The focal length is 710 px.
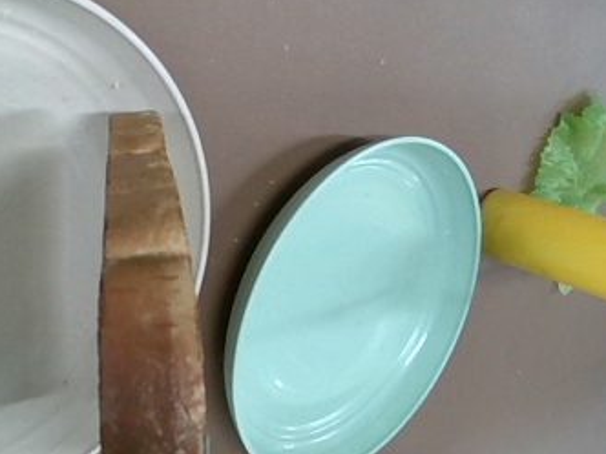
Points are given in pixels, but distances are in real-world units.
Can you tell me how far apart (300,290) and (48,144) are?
0.176 metres

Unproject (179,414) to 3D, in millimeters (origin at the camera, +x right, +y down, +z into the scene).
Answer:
(-20, 31, 116)

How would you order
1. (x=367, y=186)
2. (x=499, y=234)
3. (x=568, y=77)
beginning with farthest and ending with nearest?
1. (x=568, y=77)
2. (x=499, y=234)
3. (x=367, y=186)

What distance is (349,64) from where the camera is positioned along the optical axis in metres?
0.363

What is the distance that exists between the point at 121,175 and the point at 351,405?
0.312 metres

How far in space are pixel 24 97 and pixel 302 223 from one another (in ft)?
0.542

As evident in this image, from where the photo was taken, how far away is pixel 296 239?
0.362 metres

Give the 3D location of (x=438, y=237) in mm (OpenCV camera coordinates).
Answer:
(82, 6, 451)

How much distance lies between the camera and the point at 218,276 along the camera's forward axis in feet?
1.115

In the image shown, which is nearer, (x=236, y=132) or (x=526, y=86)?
(x=236, y=132)

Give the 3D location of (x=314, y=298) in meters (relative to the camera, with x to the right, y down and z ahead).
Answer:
(0.005, 0.038, 0.392)

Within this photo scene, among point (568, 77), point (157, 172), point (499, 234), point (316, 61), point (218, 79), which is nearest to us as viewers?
point (157, 172)

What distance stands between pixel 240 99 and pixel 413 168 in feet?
0.422

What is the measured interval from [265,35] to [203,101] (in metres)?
0.044

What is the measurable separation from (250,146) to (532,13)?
24.9 centimetres

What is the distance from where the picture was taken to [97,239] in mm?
266

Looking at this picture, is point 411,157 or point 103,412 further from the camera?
point 411,157

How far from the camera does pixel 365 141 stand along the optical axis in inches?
15.45

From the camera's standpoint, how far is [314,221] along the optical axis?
0.367 metres

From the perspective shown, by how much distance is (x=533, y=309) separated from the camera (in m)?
0.628

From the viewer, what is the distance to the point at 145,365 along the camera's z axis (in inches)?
4.59

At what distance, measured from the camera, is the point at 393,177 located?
15.82 inches

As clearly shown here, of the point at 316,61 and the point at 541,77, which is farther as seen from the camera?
the point at 541,77
